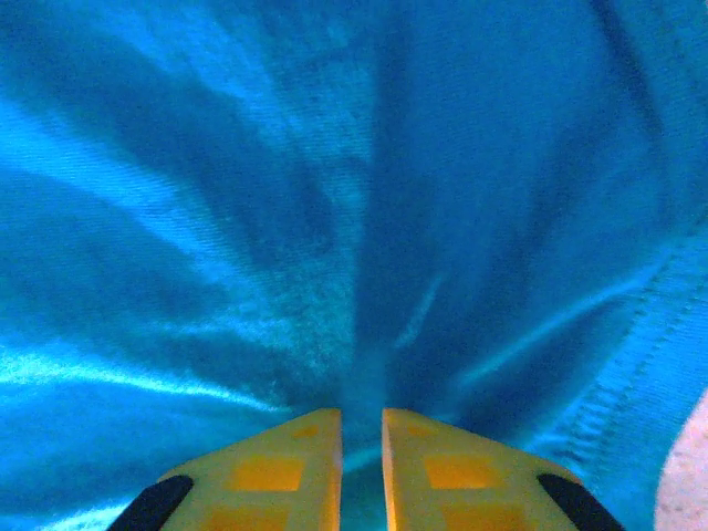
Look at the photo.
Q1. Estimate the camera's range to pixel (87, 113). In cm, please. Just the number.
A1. 7.1

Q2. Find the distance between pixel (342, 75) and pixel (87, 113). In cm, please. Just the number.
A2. 4.3

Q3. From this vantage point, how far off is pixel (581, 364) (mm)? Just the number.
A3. 91

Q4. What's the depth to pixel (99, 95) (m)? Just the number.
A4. 0.071

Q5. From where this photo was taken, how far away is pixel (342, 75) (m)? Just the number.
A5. 0.072

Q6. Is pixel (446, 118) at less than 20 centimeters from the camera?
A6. Yes.

